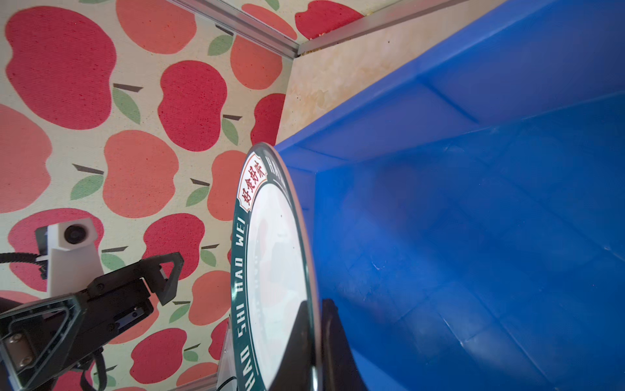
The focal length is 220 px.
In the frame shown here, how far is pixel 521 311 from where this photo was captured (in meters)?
0.14

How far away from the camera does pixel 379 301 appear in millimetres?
232

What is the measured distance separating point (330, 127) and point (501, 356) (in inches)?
7.93

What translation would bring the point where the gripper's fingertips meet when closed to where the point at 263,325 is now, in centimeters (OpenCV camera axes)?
(-4.0, 5.1, 7.5)

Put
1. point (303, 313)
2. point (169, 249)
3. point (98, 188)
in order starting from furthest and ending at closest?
point (169, 249)
point (98, 188)
point (303, 313)

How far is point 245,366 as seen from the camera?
17.3 centimetres

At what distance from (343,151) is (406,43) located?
138 millimetres

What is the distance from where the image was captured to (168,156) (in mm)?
505

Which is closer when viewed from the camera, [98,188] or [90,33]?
[90,33]

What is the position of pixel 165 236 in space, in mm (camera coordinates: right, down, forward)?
(-380, 119, 551)

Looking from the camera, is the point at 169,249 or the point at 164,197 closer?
the point at 164,197

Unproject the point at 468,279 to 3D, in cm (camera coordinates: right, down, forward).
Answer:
(12.0, 6.8, 17.1)

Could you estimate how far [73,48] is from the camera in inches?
15.26

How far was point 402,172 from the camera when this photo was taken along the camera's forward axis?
22.7 cm

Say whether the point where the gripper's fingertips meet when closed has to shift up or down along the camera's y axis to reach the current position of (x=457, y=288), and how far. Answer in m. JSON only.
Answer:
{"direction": "down", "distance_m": 0.027}

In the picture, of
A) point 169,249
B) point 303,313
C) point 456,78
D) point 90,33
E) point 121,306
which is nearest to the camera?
point 303,313

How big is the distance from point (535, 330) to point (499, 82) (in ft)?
0.48

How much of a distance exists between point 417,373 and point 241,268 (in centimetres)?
18.1

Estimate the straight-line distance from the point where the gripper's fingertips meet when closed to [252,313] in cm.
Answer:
11.6

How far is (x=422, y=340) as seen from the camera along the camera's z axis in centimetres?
19.4

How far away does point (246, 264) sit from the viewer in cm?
19.8

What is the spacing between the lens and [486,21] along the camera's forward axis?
0.318 feet

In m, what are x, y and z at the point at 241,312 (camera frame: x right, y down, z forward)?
(-0.066, 0.104, 0.193)

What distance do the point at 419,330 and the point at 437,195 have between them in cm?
11.5

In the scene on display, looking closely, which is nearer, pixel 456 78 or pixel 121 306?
pixel 456 78

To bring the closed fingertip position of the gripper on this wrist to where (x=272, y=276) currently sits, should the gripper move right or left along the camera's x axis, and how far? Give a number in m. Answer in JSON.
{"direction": "left", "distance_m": 0.030}

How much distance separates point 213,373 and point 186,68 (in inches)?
35.63
